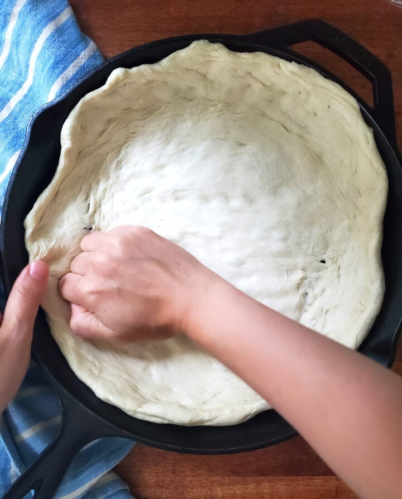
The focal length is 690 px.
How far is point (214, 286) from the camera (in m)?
0.47
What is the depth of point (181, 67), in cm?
53.3
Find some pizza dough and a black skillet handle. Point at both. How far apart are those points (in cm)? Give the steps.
Pizza dough: pixel (224, 208), depth ≈ 55.9 cm
Black skillet handle: pixel (345, 53), depth ≈ 52.1 cm
Offset in the image plane ≈ 14.7 cm
Depth offset = 55.9 − 52.1 = 3.8 cm
Total distance = √(offset in the image plane² + depth offset²) = √(14.7² + 3.8²) = 15.2 cm
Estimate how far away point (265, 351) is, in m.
0.43
